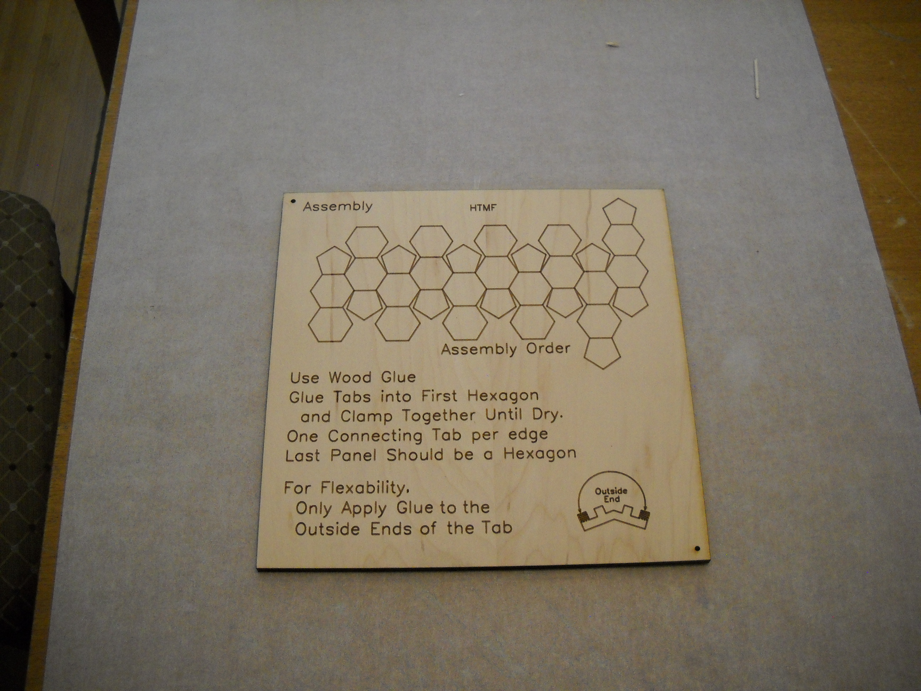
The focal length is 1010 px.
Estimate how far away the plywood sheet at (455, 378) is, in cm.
54.2
